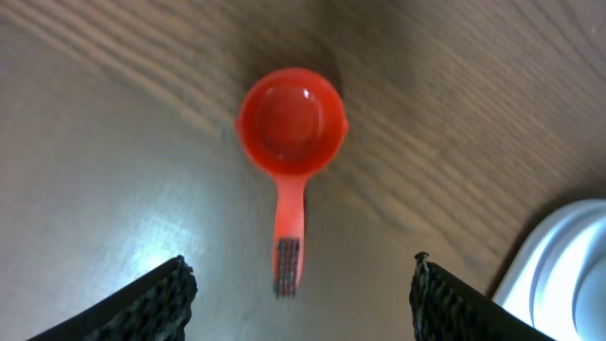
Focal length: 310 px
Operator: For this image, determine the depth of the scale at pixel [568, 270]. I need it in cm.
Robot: Around 23.1 centimeters
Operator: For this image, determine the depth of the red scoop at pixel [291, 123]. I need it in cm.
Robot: Around 20.5 centimeters
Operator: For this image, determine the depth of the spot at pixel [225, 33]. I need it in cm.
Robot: Around 20.0 centimeters
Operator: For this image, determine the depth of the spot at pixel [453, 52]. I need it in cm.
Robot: Around 23.3 centimeters
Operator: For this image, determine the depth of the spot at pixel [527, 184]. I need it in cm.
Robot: Around 26.1 centimeters
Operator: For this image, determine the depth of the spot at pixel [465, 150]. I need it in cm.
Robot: Around 24.5 centimeters
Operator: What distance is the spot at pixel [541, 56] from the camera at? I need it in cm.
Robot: Around 24.9 centimeters
